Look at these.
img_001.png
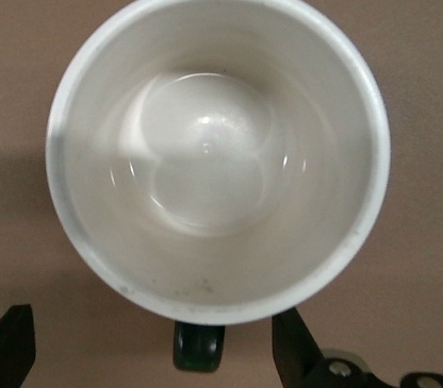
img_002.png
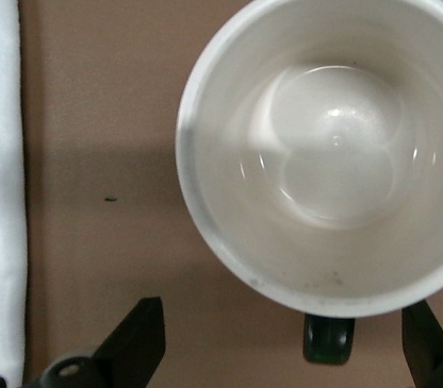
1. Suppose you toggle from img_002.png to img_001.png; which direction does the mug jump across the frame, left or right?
Left.
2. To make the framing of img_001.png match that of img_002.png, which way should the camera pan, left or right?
Left.
